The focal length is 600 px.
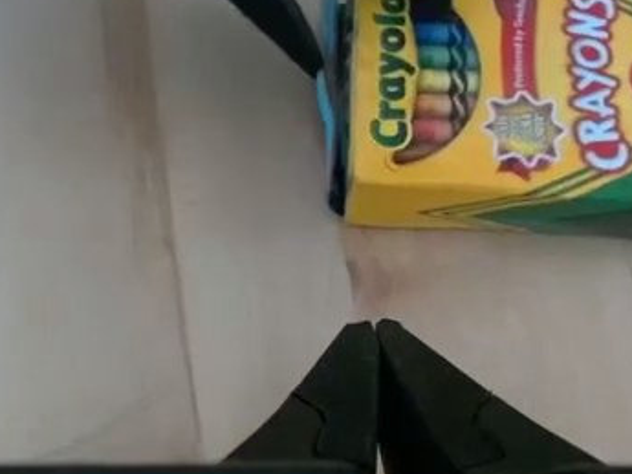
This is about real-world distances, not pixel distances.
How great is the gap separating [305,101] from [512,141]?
0.063 metres

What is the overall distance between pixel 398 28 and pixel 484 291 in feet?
0.248

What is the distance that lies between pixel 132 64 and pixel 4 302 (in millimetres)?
79

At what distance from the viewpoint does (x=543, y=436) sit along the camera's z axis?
0.211 ft

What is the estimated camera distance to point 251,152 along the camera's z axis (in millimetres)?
175

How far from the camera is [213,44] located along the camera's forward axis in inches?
7.29

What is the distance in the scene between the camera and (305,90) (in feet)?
0.596

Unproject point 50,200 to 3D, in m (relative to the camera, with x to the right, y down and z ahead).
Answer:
(-0.075, -0.010, 0.168)

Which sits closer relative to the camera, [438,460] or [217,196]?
[438,460]

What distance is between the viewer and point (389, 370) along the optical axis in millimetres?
85

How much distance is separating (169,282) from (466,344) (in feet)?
0.271

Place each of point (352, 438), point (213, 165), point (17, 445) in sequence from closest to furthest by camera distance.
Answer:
point (352, 438) → point (17, 445) → point (213, 165)

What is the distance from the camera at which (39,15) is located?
186mm

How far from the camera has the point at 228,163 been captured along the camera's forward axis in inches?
6.83

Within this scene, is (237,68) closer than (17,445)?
No

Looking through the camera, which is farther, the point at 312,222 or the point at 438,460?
the point at 312,222

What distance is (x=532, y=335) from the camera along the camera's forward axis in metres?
0.162

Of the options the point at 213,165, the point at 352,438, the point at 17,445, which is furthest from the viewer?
the point at 213,165

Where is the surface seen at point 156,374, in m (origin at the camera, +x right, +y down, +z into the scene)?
(-0.042, 0.036, 0.155)

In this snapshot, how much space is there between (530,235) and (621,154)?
0.108 ft

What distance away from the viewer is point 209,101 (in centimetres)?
17.9

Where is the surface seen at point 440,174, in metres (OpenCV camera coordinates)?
(0.031, -0.015, 0.147)

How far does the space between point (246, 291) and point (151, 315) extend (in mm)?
26
